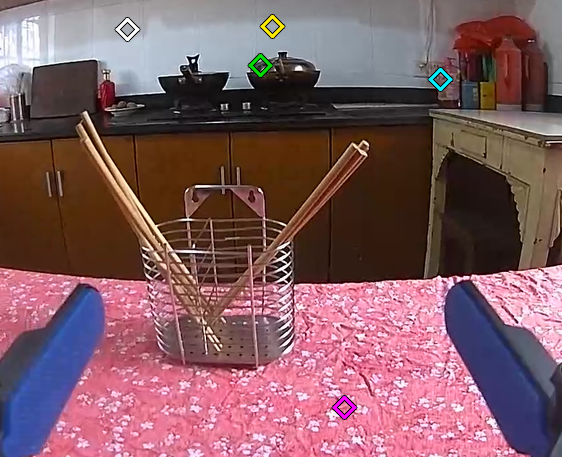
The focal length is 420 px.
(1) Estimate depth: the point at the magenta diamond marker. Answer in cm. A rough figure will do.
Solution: 35
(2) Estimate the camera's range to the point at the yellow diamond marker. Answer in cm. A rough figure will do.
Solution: 188
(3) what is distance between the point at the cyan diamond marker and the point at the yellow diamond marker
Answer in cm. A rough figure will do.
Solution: 90
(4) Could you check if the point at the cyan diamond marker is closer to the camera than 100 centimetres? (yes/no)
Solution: no
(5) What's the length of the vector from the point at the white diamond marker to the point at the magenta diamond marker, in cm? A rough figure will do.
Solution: 211
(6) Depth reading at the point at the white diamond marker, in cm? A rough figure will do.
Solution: 187
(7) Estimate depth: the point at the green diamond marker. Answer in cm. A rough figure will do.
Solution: 164
